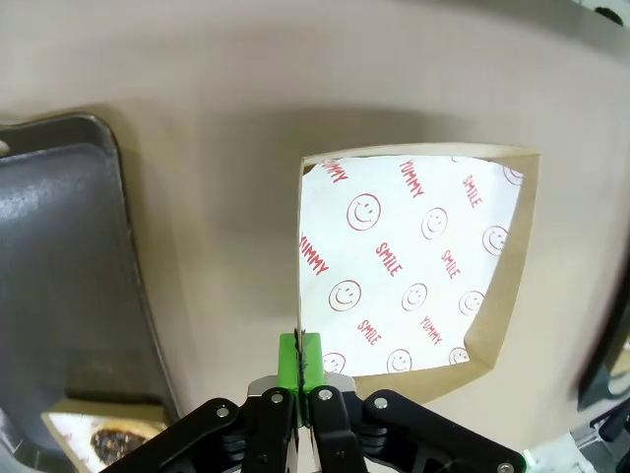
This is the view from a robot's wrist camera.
Q: What's the camera depth reading for the box at (413, 266) (cm)? Leave out the unit.
A: 18.1
Q: What's the camera depth reading for the surface at (452, 205) (cm)? Leave out the unit.
A: 17.5
Q: What's the camera depth reading for the surface at (564, 271) (cm)? Leave out the unit.
A: 29.4
Q: What's the camera depth reading for the surface at (78, 88) (cm)? Leave out the unit.
A: 18.2
Q: What's the camera depth reading for the surface at (594, 397) (cm)? Leave out the unit.
A: 36.9
Q: What's the camera depth reading for the surface at (69, 250) (cm)? Leave out the unit.
A: 21.9
Q: Taking 10 cm as the threshold, is the surface at (31, 309) beyond it from the camera? (Y/N)
A: Y.
Q: Measure how far the box at (413, 266) and the surface at (594, 397) are from each other. In cm, please. Leave out the unit.
A: 46.4
